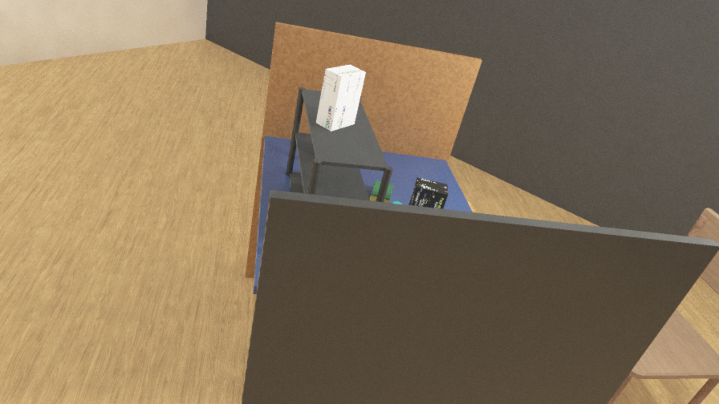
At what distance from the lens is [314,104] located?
151.9 cm

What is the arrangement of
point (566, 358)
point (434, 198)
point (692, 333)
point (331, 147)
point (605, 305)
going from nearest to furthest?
1. point (605, 305)
2. point (566, 358)
3. point (331, 147)
4. point (434, 198)
5. point (692, 333)

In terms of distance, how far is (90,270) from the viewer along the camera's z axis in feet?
7.146

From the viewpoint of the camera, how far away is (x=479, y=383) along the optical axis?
3.285ft

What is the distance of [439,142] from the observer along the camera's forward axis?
6.786 ft

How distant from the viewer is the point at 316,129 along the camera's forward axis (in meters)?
1.381

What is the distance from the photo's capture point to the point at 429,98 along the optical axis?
1959 mm

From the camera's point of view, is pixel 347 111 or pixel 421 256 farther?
pixel 347 111

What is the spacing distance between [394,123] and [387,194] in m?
0.402

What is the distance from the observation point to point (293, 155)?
1716mm

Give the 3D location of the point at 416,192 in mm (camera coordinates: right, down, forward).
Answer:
(171, -27, 1557)

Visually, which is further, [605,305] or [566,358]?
[566,358]

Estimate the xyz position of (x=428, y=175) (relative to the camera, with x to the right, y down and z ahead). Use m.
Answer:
(0.261, -0.098, 1.970)

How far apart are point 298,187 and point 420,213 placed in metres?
0.971

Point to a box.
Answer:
[339, 97]

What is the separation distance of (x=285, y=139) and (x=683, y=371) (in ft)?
5.208

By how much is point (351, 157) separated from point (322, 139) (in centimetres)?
10.6

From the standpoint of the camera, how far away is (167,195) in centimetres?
273.2
